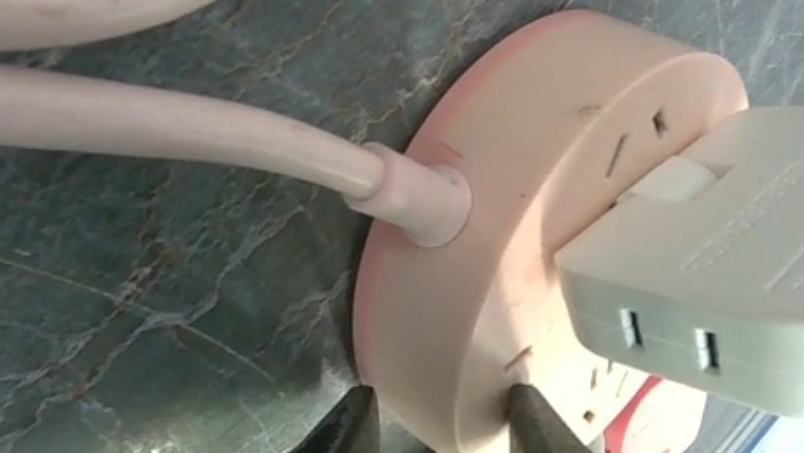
To reach the white adapter, the hand has to go right.
The distance between the lens and the white adapter is 10.7 cm.
